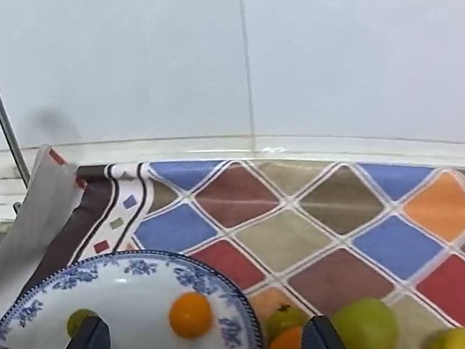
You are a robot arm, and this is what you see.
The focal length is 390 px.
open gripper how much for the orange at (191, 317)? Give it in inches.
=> Approximately 1.2 in.
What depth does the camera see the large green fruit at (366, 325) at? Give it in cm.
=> It's about 22.3 cm away.
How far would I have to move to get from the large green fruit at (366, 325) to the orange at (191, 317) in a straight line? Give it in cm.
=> Around 12.1 cm, point to point.
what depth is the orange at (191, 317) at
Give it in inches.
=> It's about 10.7 in away.
